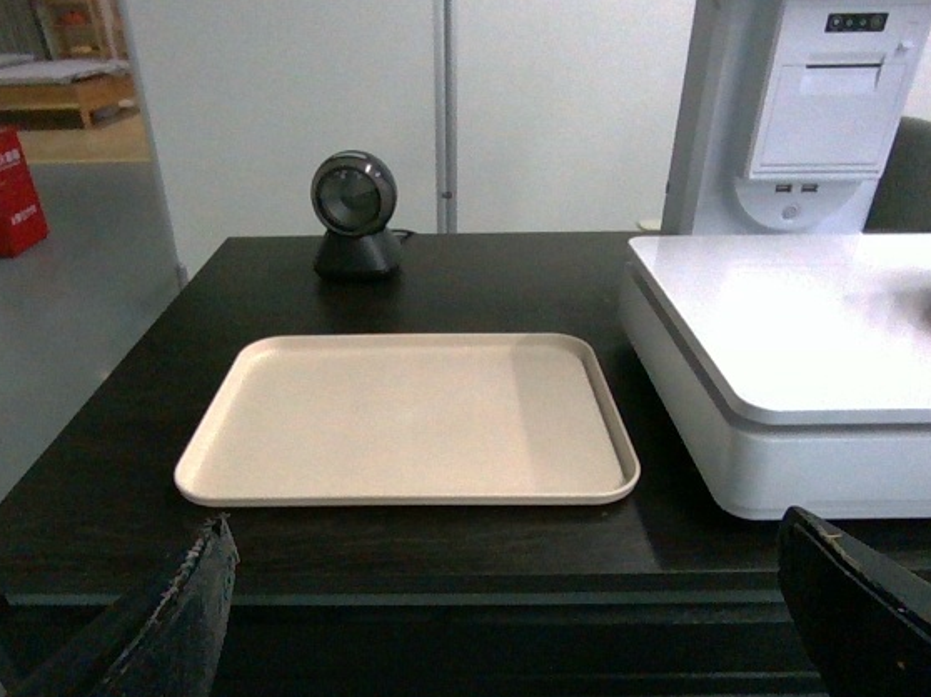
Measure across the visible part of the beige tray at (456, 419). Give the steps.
True size: about 30.3 cm
Endpoints: (200, 422), (617, 418)
Size in the image = sqrt((617 - 200)^2 + (422 - 418)^2) = 417 px
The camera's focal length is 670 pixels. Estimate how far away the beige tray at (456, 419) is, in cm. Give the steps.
Depth = focal length * true size / size in the image = 670 * 30.3 / 417 = 48.7 cm
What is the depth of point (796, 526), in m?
0.097
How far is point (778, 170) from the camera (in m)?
0.602
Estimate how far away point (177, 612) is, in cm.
8.2
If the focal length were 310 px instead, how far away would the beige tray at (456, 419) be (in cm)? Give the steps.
Depth = focal length * true size / size in the image = 310 * 30.3 / 417 = 22.5 cm
